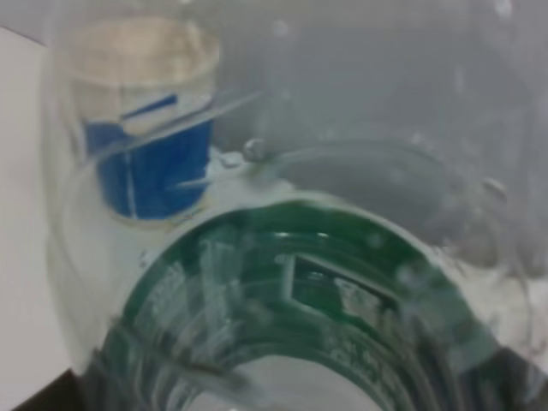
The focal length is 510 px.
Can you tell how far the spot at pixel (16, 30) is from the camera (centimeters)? 46.2 cm.
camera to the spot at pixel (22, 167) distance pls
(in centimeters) 31.7 cm.
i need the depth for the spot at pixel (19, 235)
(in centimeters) 26.7 cm.
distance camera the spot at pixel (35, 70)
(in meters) 0.429 m.
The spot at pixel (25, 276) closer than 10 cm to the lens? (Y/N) N.
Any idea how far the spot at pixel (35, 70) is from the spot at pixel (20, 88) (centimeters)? 3.7 cm.
